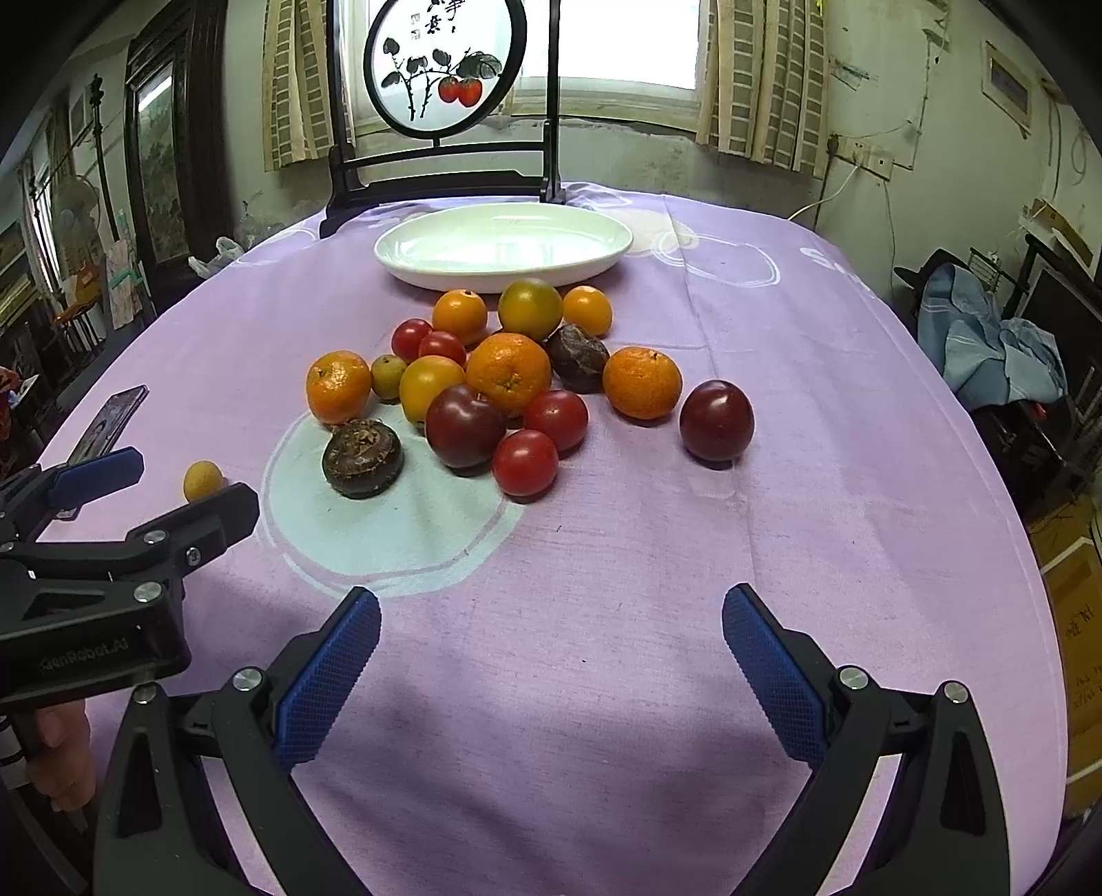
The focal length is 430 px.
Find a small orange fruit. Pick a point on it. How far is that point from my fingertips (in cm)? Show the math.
Where the fingertips would meet: pixel (556, 587), depth ≈ 12.9 cm
Small orange fruit: pixel (507, 368), depth ≈ 20.6 cm
Forward = object depth - fingertip depth = 20.6 - 12.9 = 7.7 cm
Right of the fingertips ≈ -2.4 cm
Down from the fingertips ≈ -8.7 cm
Straight-line distance = √(forward² + right² + down²) = √(7.7² + (-2.4)² + (-8.7)²) = 11.9 cm
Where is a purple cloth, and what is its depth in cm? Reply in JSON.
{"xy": [552, 723], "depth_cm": 12.8}
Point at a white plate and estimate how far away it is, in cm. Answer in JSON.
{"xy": [468, 247], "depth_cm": 40.5}
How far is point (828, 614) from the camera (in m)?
0.151
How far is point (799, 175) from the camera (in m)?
0.799
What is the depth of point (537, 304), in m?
0.226
